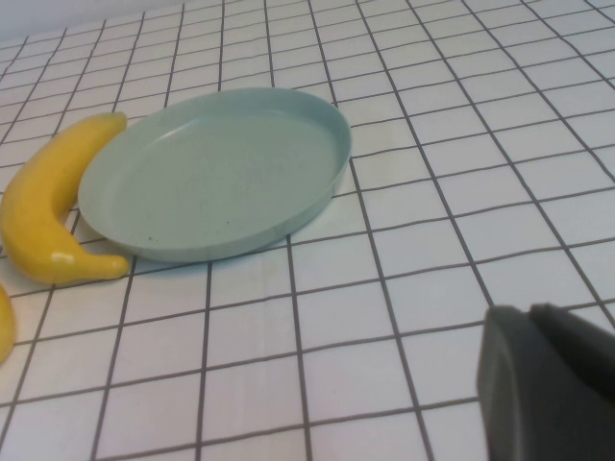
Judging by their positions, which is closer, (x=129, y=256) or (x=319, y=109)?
(x=129, y=256)

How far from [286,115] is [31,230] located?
208 mm

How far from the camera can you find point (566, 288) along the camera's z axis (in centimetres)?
29.6

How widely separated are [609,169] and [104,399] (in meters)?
0.32

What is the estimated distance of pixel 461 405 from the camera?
25.5cm

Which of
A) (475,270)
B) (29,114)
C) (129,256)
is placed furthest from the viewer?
(29,114)

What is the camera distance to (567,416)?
7.7cm

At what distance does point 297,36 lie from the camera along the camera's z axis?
0.60 meters

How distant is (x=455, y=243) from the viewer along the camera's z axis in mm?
332

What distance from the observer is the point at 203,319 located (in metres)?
0.32

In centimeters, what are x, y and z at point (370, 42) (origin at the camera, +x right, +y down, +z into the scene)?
(6.2, -19.1, 55.9)

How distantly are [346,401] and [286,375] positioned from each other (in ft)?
0.11

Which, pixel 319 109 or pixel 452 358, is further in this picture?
pixel 319 109

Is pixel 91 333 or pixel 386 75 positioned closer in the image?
pixel 91 333

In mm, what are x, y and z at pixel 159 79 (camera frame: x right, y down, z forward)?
(-142, -160, 573)

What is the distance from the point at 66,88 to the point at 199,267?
1.126ft

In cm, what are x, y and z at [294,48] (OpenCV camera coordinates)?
(-1.1, -19.2, 57.7)

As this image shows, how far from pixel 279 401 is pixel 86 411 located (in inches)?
3.74

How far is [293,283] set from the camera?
1.077ft

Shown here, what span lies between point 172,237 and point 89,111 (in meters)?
0.24

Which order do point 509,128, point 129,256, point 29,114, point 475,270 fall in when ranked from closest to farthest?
point 475,270 → point 129,256 → point 509,128 → point 29,114

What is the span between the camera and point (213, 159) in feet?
1.43

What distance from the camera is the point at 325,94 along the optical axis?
0.49m
